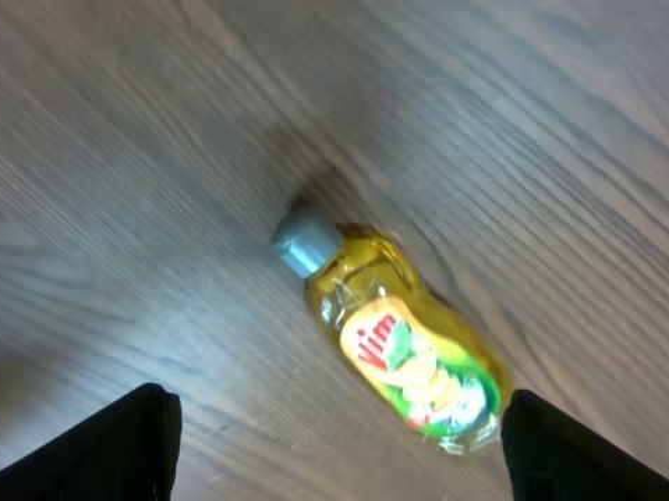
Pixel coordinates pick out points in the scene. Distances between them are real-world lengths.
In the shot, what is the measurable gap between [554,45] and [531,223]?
8.9 cm

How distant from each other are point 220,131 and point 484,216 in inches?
5.77

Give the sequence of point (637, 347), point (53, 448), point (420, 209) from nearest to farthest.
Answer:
point (53, 448) → point (420, 209) → point (637, 347)

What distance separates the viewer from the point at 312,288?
23.2 cm

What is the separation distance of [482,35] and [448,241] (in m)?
0.104

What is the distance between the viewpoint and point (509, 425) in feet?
0.311

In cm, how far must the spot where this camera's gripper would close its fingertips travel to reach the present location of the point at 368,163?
16.4

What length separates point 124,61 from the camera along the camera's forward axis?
0.224 meters

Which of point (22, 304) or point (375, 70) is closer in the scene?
point (375, 70)

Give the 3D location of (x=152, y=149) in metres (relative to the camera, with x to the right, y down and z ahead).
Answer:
(-0.095, -0.053, 0.238)

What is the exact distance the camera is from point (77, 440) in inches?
2.68

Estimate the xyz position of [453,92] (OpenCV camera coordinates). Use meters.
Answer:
(0.059, -0.079, 0.225)

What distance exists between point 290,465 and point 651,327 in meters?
0.242

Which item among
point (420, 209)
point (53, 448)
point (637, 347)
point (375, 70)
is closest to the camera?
point (53, 448)

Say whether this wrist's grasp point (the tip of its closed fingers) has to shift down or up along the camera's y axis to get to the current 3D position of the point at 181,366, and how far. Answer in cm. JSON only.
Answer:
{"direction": "down", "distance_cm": 3.8}

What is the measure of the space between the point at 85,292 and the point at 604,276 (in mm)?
300

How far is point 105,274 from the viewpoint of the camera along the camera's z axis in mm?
262

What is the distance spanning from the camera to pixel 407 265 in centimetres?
24.8

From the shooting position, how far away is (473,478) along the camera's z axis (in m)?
0.304

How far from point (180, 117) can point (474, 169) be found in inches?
6.08

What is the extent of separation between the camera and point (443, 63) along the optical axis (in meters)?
0.220

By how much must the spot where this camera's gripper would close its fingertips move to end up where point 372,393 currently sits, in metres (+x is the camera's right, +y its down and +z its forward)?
(0.024, 0.056, 0.188)

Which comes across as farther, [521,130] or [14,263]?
[14,263]

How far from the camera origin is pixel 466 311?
0.263 meters

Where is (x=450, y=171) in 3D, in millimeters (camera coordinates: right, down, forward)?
(61, -41, 237)

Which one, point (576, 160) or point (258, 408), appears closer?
point (576, 160)

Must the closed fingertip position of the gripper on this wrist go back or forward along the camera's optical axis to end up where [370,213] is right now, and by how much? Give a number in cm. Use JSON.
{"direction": "forward", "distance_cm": 15.1}
